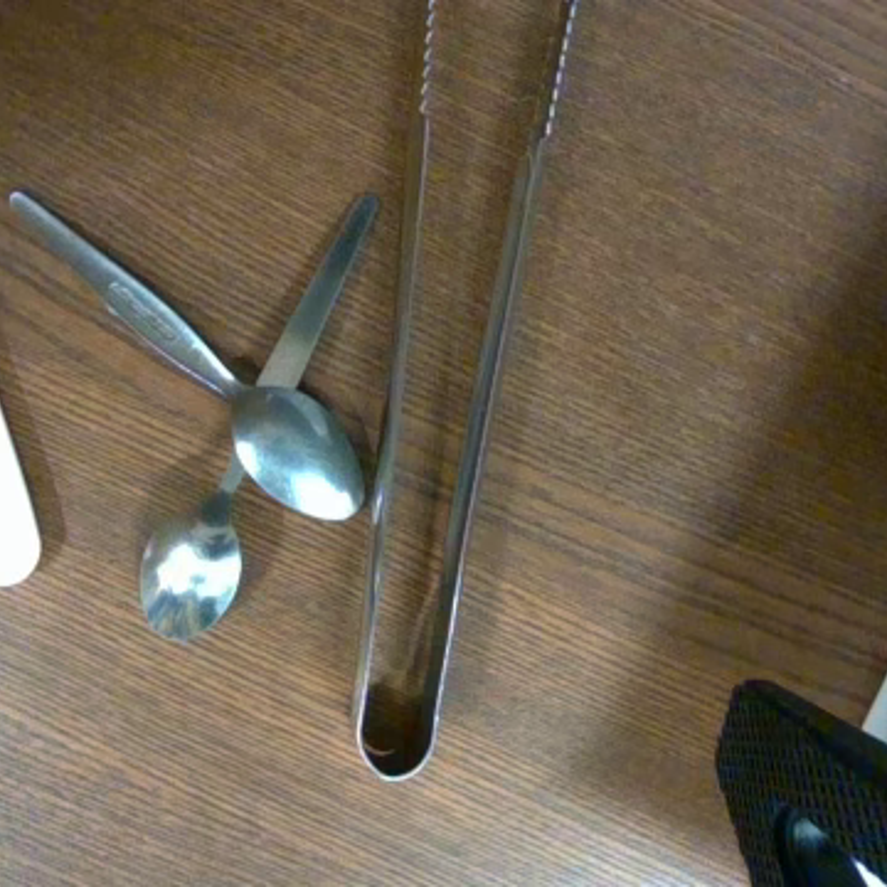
Query: I want to know the distance between the gripper fingertips and the slim metal utensil handle seen at (397, 762). In m, please.
Result: 0.147
Query: Approach-axis distance from fingertips to the steel spoon seen at (291, 442), please. In m, please.
Result: 0.127
Query: Project the fingertip-to-long metal handle seen at (134, 304) vector onto the approach axis: how long is it in m?
Result: 0.153
Query: lateral/vertical alignment correction for the long metal handle seen at (134, 304)
In m, please.
Result: left by 0.060, up by 0.008
Query: How far do the fingertips need to slide left or right to match up with the steel spoon seen at (291, 442) in m?
Result: left by 0.014
